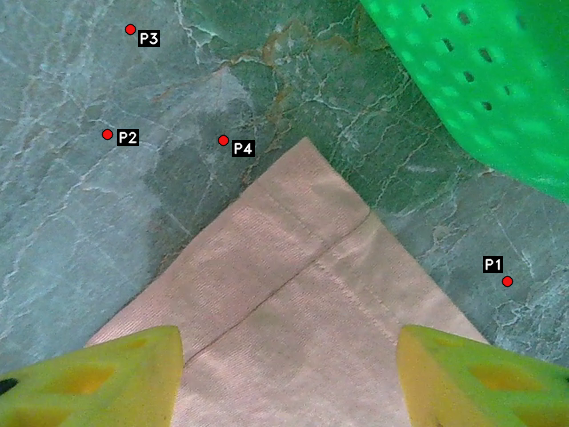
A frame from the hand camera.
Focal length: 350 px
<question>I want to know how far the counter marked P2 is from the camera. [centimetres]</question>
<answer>Depth: 10.3 centimetres.</answer>
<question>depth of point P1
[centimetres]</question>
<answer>12.8 centimetres.</answer>
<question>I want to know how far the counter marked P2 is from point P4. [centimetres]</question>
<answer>~3.4 centimetres</answer>
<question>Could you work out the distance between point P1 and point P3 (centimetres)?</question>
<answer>Just about 15.2 centimetres.</answer>
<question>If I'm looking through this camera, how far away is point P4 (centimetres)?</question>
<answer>Depth: 10.7 centimetres.</answer>
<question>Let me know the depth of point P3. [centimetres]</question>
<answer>Point P3 sits about 9.8 centimetres away.</answer>
